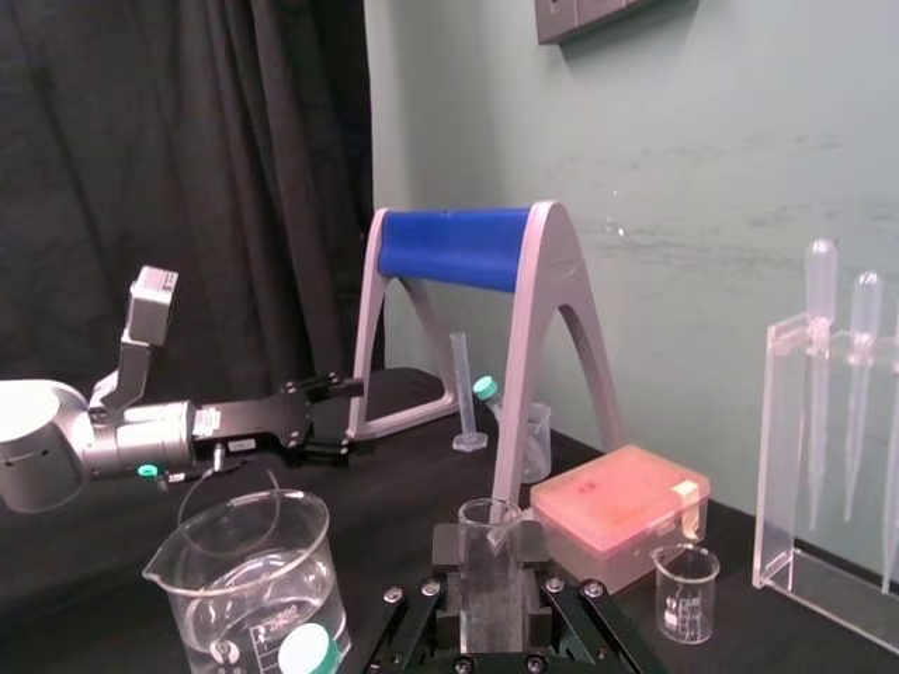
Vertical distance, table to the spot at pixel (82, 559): 0.000 m
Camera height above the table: 0.295 m
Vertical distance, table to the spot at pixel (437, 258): 0.225 m
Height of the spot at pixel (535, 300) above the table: 0.202 m
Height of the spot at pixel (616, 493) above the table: 0.053 m
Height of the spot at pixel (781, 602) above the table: 0.000 m
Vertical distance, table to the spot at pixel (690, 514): 0.033 m
